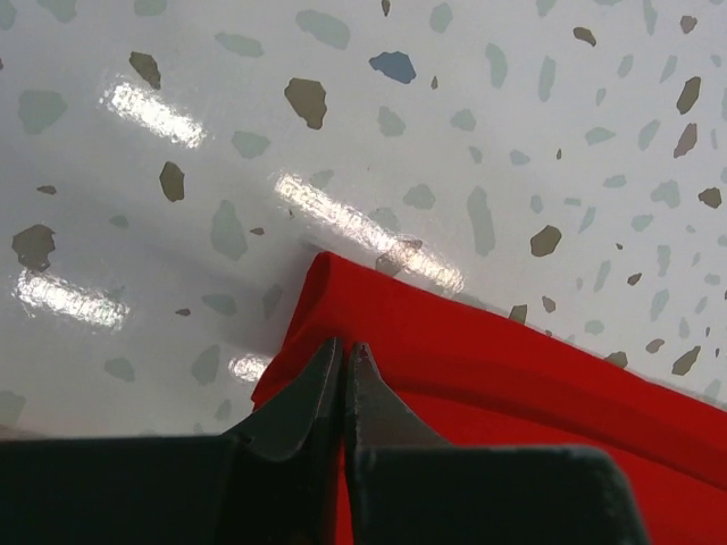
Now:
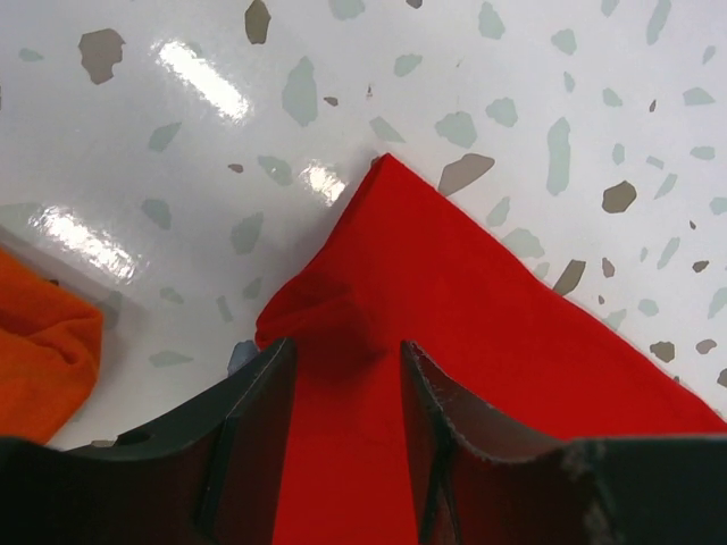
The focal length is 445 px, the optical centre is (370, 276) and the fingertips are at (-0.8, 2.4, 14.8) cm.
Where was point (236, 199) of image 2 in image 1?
[190, 338]
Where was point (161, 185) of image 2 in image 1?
[118, 345]
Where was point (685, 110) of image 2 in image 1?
[590, 149]
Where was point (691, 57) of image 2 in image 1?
[584, 102]
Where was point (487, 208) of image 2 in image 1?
[428, 281]
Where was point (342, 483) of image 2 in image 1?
out of view
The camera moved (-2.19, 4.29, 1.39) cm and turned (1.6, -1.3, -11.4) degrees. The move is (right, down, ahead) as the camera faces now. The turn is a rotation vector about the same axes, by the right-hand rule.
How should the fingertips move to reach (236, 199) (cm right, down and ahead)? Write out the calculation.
In image 1: (190, 338)
Lens distortion: small
With the camera's turn undone = (190, 338) rotated by (-1.6, 1.3, 11.4) degrees = (191, 314)
Disparity in y = 314 - 199 = 115 px
Pixels from centre = 314 - 276 = 38 px
Depth = (focal length * move down - pixels from centre * move ahead) / disparity = (445 * 4.29 - 38 * 1.39) / 115 = (1909.05 - 52.82) / 115 = 1856.23 / 115 = 16.1 cm
Right of the camera = (x - centre x) * depth / focal length = (236 - 370) * 16.1 / 445 = -4.8 cm
Down from the camera = (y - centre y) * depth / focal length = (199 - 276) * 16.1 / 445 = -2.8 cm
Offset = (right, down, depth) - fingertips = (-4.8, -2.8, 16.1) - (-0.8, 2.4, 14.8) = (-4.0, -5.2, 1.3) cm
Would the fingertips close on that exact spot? no
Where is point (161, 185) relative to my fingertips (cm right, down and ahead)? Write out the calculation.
In image 1: (118, 345)
Lens distortion: small
With the camera's turn undone = (118, 345) rotated by (-1.6, 1.3, 11.4) degrees = (121, 307)
Disparity in y = 307 - 185 = 122 px
Pixels from centre = 307 - 276 = 31 px
Depth = (focal length * move down - pixels from centre * move ahead) / disparity = (445 * 4.29 - 31 * 1.39) / 122 = (1909.05 - 43.09) / 122 = 1865.96 / 122 = 15.3 cm
Right of the camera = (x - centre x) * depth / focal length = (161 - 370) * 15.3 / 445 = -7.2 cm
Down from the camera = (y - centre y) * depth / focal length = (185 - 276) * 15.3 / 445 = -3.1 cm
Offset = (right, down, depth) - fingertips = (-7.2, -3.1, 15.3) - (-0.8, 2.4, 14.8) = (-6.4, -5.5, 0.5) cm
Would the fingertips close on that exact spot? no
